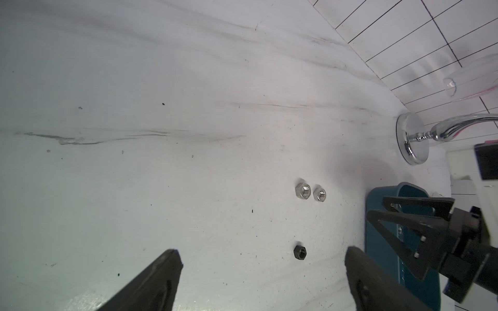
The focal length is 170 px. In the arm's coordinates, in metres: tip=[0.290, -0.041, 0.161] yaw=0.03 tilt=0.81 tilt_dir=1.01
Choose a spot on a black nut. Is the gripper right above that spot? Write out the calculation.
Black nut: at (299, 251)
Going straight down, the gripper lands at: (196, 217)
Offset right in the image ≈ 0.163 m
Offset up in the image ≈ -0.059 m
Image right, in the arm's axes = (cos(yaw), sin(yaw)) = (cos(0.03), sin(0.03)) = (1.000, 0.030)
Image up, in the arm's axes = (-sin(yaw), cos(yaw)) = (-0.030, 1.000)
Move = offset right · image right + offset up · image up = 0.163 · (1.000, 0.030) + (-0.059) · (-0.030, 1.000) = (0.165, -0.054) m
Target = tip + move = (0.290, -0.041) + (0.165, -0.054) = (0.455, -0.095) m
Distance to move = √(0.165² + (-0.054)²) = 0.174 m
Lined up (within 0.02 m)? 0.174 ≥ 0.02, so no
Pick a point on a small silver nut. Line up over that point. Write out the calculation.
Small silver nut: at (303, 189)
Going straight down, the gripper lands at: (196, 217)
Offset right in the image ≈ 0.181 m
Offset up in the image ≈ 0.033 m
Image right, in the arm's axes = (cos(yaw), sin(yaw)) = (cos(0.03), sin(0.03)) = (1.000, 0.030)
Image up, in the arm's axes = (-sin(yaw), cos(yaw)) = (-0.030, 1.000)
Move = offset right · image right + offset up · image up = 0.181 · (1.000, 0.030) + 0.033 · (-0.030, 1.000) = (0.180, 0.038) m
Target = tip + move = (0.290, -0.041) + (0.180, 0.038) = (0.470, -0.003) m
Distance to move = √(0.180² + 0.038²) = 0.184 m
Lined up before moving (within 0.02 m)? 0.184 ≥ 0.02, so no
